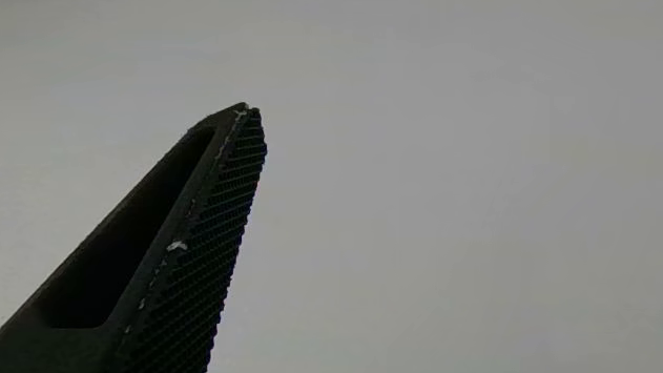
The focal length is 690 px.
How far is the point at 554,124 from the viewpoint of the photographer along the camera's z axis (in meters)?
0.347

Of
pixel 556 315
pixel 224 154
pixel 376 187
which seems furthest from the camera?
pixel 376 187

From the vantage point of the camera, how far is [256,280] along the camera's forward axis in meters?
0.315

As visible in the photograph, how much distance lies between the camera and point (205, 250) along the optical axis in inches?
3.97

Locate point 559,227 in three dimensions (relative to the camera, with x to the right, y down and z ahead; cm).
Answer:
(10.3, 1.9, 29.9)

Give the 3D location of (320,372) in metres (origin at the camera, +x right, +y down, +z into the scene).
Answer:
(-0.003, 0.072, 0.277)

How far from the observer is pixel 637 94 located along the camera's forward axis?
35.1 cm

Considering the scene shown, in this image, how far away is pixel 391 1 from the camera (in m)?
0.464

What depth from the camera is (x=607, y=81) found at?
363 mm

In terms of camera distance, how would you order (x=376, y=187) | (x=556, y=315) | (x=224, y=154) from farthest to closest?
(x=376, y=187), (x=556, y=315), (x=224, y=154)

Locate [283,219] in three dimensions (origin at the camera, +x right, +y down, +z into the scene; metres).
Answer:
(-0.021, 0.015, 0.339)

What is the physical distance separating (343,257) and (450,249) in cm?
4.8

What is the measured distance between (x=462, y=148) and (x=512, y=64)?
0.256 feet

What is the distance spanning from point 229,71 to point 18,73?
139 millimetres

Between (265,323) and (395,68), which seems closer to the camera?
(265,323)

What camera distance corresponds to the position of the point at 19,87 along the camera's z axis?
18.08 inches

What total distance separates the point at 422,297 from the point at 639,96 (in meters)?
0.171

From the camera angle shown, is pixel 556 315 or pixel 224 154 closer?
pixel 224 154

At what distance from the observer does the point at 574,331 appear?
0.262 m

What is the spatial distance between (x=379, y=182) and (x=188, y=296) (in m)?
0.252

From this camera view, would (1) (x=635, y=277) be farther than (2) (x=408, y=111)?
No

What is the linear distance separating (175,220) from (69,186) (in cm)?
30.8

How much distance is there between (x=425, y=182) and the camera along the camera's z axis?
0.337m
